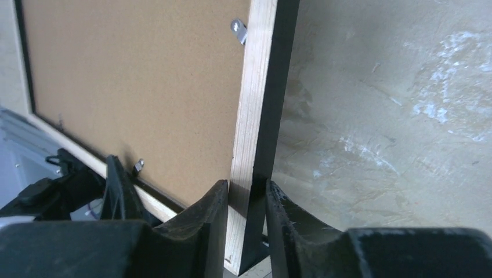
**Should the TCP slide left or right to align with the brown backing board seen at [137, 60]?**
left

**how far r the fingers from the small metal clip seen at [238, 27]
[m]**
0.091 meters

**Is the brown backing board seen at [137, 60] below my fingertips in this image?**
no

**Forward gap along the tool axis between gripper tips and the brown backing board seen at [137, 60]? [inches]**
4.0 inches

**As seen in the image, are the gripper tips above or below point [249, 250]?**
above

